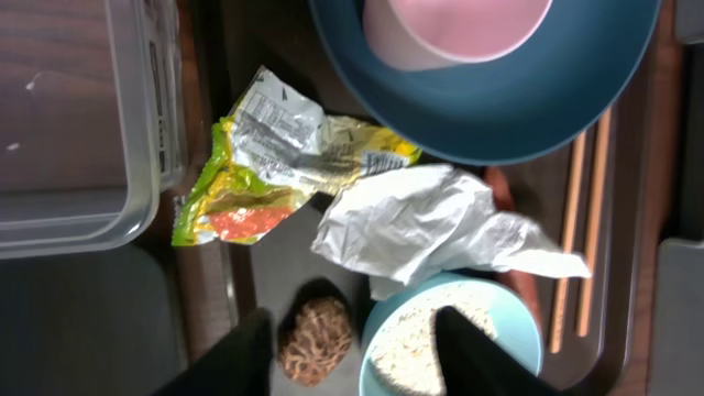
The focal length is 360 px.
Would the dark-blue plate @ 495,111 get closer to the centre if the camera's view shifted right? Format: JSON
=> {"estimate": "yes"}
To back away from the dark-blue plate @ 495,111, should the gripper move toward the left or right side of the image? Format: JSON
=> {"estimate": "left"}
